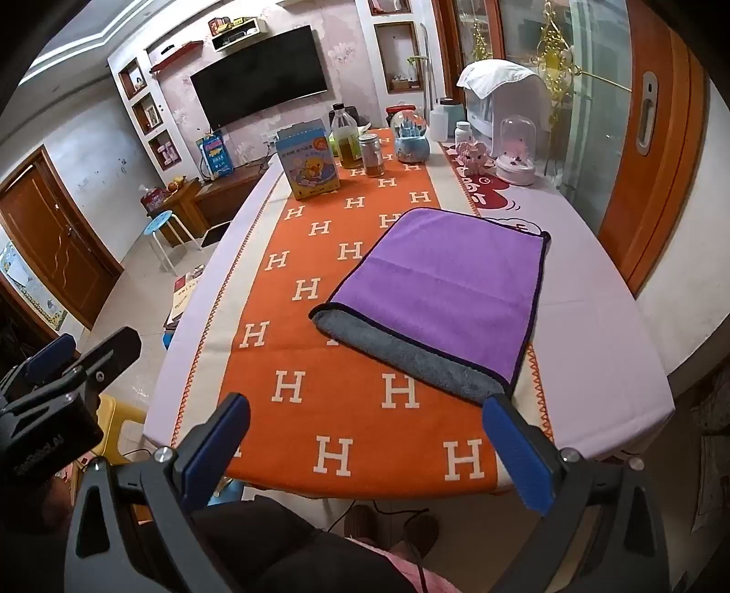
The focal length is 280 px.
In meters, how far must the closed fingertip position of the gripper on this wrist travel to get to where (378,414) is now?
0.209

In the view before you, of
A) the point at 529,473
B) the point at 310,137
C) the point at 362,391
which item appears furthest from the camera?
the point at 310,137

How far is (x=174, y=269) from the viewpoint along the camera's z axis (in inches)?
80.69

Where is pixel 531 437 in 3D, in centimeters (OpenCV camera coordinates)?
(5.6, 4.2, 7.5)

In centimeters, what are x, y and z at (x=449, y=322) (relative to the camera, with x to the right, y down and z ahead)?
(11.4, 1.1, 37.1)

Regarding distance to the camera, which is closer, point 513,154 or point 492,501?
point 513,154

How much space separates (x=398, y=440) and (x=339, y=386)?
0.104m

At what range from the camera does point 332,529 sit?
31.86 inches

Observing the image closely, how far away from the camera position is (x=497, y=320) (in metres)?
0.357

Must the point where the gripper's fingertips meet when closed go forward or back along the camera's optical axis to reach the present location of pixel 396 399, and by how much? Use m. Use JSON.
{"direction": "forward", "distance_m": 0.198}

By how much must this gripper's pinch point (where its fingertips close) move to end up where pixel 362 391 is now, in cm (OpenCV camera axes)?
(-0.5, 6.1, 21.3)

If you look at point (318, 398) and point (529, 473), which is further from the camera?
point (318, 398)

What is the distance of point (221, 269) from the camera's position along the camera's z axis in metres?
0.564

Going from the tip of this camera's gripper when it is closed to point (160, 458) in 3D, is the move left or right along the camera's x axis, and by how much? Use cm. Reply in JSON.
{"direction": "left", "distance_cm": 6.6}

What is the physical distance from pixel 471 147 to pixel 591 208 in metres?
0.369

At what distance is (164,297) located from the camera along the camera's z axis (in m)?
1.868

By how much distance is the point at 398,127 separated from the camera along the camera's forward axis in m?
0.643

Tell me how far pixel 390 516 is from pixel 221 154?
2913mm

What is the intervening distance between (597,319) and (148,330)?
8.038 feet

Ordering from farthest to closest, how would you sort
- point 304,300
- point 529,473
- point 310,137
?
point 310,137 > point 304,300 > point 529,473

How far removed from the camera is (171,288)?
1.907 m

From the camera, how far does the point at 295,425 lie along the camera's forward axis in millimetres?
328

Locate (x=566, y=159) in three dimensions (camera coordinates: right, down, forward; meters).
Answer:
(0.655, -0.502, 0.628)

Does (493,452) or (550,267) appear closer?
(493,452)

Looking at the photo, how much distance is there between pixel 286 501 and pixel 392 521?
0.421 m

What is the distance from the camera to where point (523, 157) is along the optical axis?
53.3 cm

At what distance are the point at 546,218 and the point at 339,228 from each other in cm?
44.6
